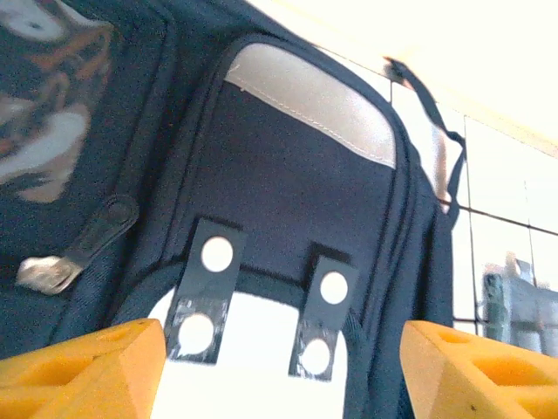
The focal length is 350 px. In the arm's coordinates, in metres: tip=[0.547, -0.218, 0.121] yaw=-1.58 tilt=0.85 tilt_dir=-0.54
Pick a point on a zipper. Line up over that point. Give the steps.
Zipper: pixel (47, 275)
Where the gripper would land: (213, 323)
Error right in the image ~ -0.060 m
Error up in the image ~ 0.017 m
Image right, in the arm's axes = (cos(yaw), sin(yaw)) = (cos(-1.58), sin(-1.58)) = (-0.009, -1.000)
Image up, in the arm's axes = (-sin(yaw), cos(yaw)) = (1.000, -0.009)
Move = error right * image right + error up * image up = -0.060 * (-0.009, -1.000) + 0.017 * (1.000, -0.009) = (0.018, 0.060) m
New position = tip + move = (0.547, -0.218) + (0.018, 0.060) = (0.565, -0.158) m
Length of the move = sqrt(0.018**2 + 0.060**2) = 0.063 m
Lined up before moving (within 0.02 m)? 0.063 >= 0.02, so no
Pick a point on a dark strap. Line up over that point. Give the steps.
Dark strap: pixel (402, 70)
Where the gripper would land: (213, 323)
Error right in the image ~ 0.178 m
Error up in the image ~ 0.207 m
Image right, in the arm's axes = (cos(yaw), sin(yaw)) = (cos(-1.58), sin(-1.58)) = (-0.009, -1.000)
Image up, in the arm's axes = (-sin(yaw), cos(yaw)) = (1.000, -0.009)
Move = error right * image right + error up * image up = 0.178 * (-0.009, -1.000) + 0.207 * (1.000, -0.009) = (0.205, -0.180) m
New position = tip + move = (0.547, -0.218) + (0.205, -0.180) = (0.752, -0.398) m
Length of the move = sqrt(0.205**2 + (-0.180)**2) = 0.273 m
Lined up before moving (within 0.02 m)? 0.273 >= 0.02, so no
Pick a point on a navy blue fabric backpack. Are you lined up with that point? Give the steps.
Navy blue fabric backpack: pixel (237, 195)
Where the gripper would land: (213, 323)
Error right in the image ~ 0.008 m
Error up in the image ~ 0.055 m
Image right, in the arm's axes = (cos(yaw), sin(yaw)) = (cos(-1.58), sin(-1.58)) = (-0.009, -1.000)
Image up, in the arm's axes = (-sin(yaw), cos(yaw)) = (1.000, -0.009)
Move = error right * image right + error up * image up = 0.008 * (-0.009, -1.000) + 0.055 * (1.000, -0.009) = (0.055, -0.008) m
New position = tip + move = (0.547, -0.218) + (0.055, -0.008) = (0.602, -0.226) m
Length of the move = sqrt(0.055**2 + (-0.008)**2) = 0.056 m
Lined up (within 0.02 m)? 0.056 >= 0.02, so no
